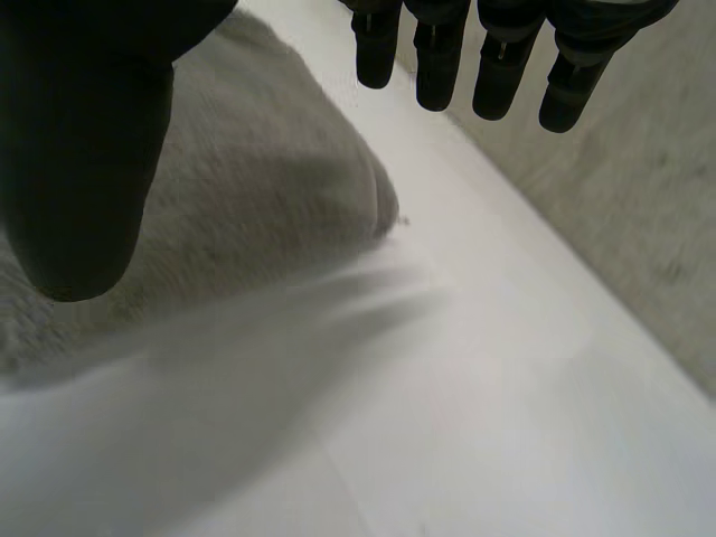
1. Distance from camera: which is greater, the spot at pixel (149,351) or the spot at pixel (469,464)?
the spot at pixel (469,464)
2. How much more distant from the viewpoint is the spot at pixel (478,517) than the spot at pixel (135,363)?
0.036 metres
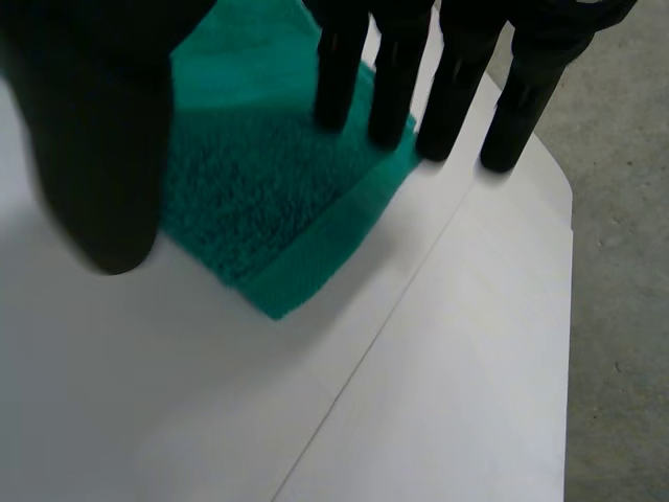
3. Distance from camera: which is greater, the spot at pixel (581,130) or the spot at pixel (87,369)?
the spot at pixel (581,130)
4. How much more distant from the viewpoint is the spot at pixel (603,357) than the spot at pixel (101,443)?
0.562 metres
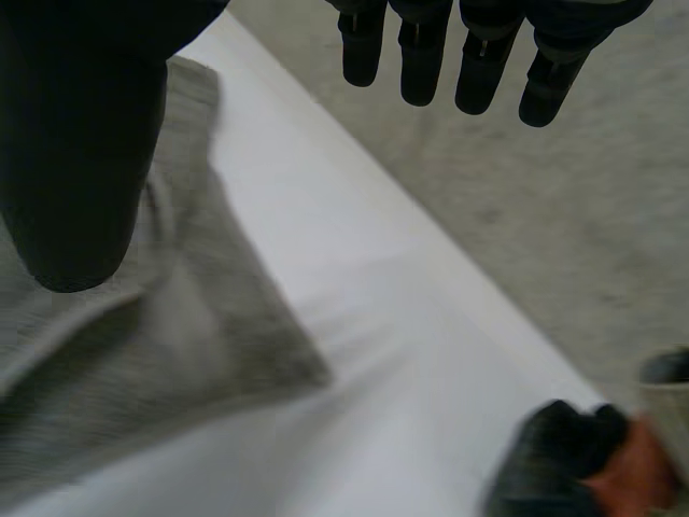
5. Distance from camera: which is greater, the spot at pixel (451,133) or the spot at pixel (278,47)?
the spot at pixel (278,47)
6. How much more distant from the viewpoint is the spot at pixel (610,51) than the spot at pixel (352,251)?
0.111 metres
